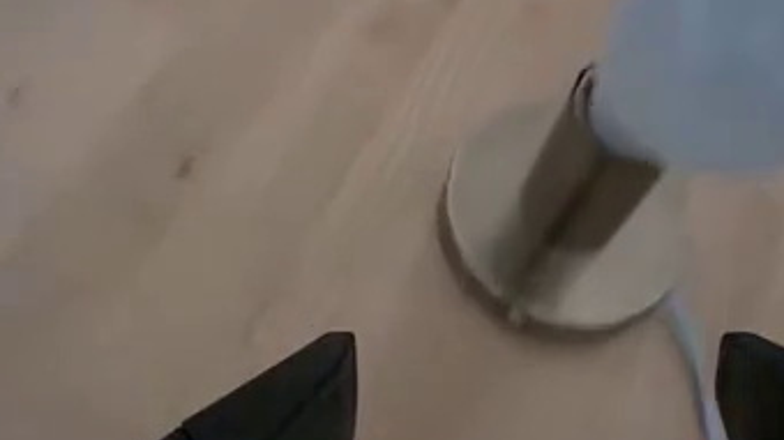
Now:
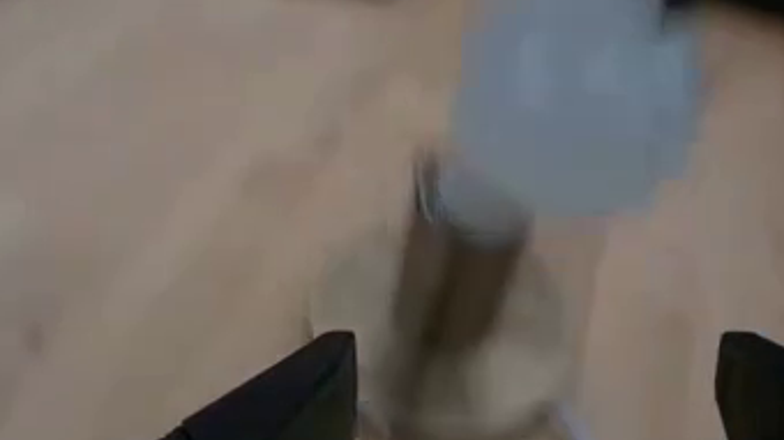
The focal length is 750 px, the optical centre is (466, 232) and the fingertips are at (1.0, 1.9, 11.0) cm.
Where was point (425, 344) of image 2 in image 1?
[548, 238]
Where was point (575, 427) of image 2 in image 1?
[679, 311]
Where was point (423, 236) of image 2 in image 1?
[572, 129]
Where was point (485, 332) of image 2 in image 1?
[610, 237]
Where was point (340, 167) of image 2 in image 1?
[463, 19]
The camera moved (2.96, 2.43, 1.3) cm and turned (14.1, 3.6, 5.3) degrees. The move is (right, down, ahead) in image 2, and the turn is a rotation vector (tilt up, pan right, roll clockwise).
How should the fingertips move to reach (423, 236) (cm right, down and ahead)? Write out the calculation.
Same point in image 1: (572, 129)
Lens distortion: small
With the camera's turn undone = (572, 129) rotated by (-14.1, -3.6, -5.3) degrees = (522, 307)
Parallax in x = 522 - 423 = 99 px
Pixels from centre = 522 - 466 = 56 px
Depth = (focal length × move right - pixels from centre × move ahead) / parallax = (750 × 2.96 - 56 × 1.3) / 99 = (2220 - 72.8) / 99 = 2147.2 / 99 = 21.7 cm
Right of the camera = (x - centre x) × depth / focal length = (423 - 466) × 21.7 / 750 = -1.2 cm
Down from the camera = (y - centre y) × depth / focal length = (236 - 232) × 21.7 / 750 = 0.1 cm
From the fingertips = (right, down, depth) - fingertips = (-1.2, 0.1, 21.7) - (1.0, 1.9, 11.0) = (-2.2, -1.8, 10.7) cm
If I closed now, would that point be between the fingertips? no
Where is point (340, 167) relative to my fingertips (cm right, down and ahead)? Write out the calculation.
Same point in image 1: (463, 19)
Lens distortion: small
With the camera's turn undone = (463, 19) rotated by (-14.1, -3.6, -5.3) degrees = (406, 212)
Parallax in x = 406 - 340 = 66 px
Pixels from centre = 406 - 466 = -60 px
Depth = (focal length × move right - pixels from centre × move ahead) / parallax = (750 × 2.96 - (-60) × 1.3) / 66 = (2220 - (-78)) / 66 = 2298 / 66 = 34.8 cm
Right of the camera = (x - centre x) × depth / focal length = (340 - 466) × 34.8 / 750 = -5.8 cm
Down from the camera = (y - centre y) × depth / focal length = (167 - 232) × 34.8 / 750 = -3.0 cm
From the fingertips = (right, down, depth) - fingertips = (-5.8, -3.0, 34.8) - (1.0, 1.9, 11.0) = (-6.8, -4.9, 23.8) cm
If I closed now, would that point be between the fingertips? no
